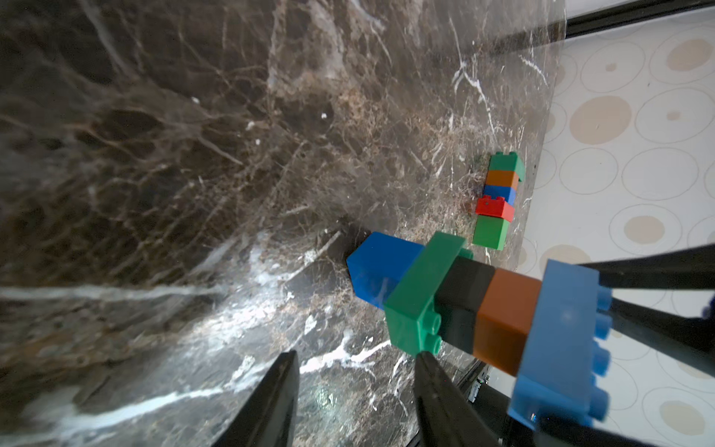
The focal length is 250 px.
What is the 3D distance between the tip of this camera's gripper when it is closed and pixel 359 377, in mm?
120

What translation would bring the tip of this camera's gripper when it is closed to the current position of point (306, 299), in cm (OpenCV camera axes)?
(-2.7, -1.0, 4.8)

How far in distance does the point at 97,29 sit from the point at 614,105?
0.88 metres

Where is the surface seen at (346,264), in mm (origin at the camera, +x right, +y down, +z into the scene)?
(-5, 25, 162)

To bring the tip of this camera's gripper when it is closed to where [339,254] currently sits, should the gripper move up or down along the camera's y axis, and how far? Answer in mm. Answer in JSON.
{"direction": "up", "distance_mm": 32}

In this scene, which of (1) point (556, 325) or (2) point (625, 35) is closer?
(1) point (556, 325)

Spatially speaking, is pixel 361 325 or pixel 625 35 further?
pixel 625 35

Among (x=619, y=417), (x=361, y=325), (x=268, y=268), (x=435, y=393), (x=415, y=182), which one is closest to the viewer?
(x=435, y=393)

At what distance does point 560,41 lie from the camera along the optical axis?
552 mm

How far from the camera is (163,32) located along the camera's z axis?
3.14 inches

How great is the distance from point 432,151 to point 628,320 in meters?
0.16

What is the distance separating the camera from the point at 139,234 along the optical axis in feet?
0.28

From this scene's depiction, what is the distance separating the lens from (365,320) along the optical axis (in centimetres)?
19.0

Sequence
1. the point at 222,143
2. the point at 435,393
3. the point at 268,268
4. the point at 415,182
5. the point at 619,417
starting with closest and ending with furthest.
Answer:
1. the point at 435,393
2. the point at 222,143
3. the point at 268,268
4. the point at 415,182
5. the point at 619,417

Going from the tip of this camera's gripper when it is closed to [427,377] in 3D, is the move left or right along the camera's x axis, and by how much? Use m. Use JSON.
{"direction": "right", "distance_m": 0.023}

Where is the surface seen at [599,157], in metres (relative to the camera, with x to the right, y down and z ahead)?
(0.588, -0.148, 0.599)

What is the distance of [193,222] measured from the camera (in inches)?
3.75

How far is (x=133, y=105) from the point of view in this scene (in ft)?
0.25

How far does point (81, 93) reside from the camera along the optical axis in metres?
0.07

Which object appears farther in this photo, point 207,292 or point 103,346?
point 207,292

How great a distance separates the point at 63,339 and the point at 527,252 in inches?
32.69

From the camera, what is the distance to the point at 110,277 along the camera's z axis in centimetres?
8.1

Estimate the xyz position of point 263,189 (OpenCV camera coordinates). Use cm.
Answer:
(-4.1, -1.4, 11.3)

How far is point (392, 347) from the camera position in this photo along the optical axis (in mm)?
229

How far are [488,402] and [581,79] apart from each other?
2.416 feet

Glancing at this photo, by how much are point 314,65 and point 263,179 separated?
58 millimetres

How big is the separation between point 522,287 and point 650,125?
0.75 metres
